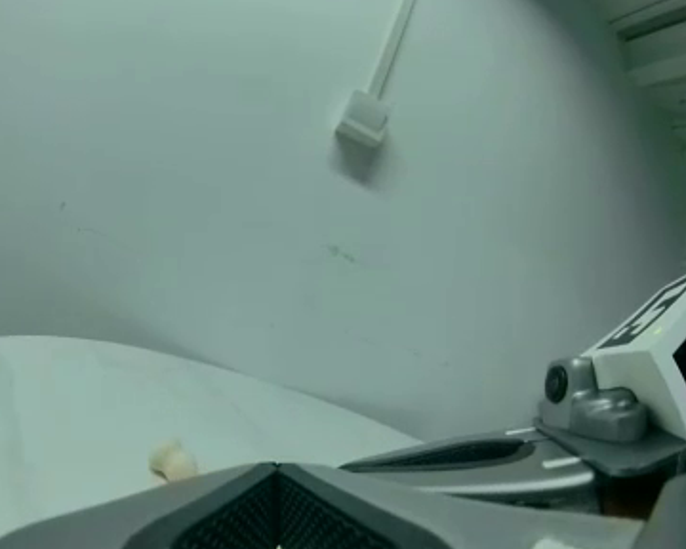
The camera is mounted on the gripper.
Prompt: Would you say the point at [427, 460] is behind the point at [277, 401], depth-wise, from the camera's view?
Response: no

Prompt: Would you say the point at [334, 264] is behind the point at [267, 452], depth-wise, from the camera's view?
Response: yes

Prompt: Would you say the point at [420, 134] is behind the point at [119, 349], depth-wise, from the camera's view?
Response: yes

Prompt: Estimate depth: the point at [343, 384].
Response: approximately 62.9 cm

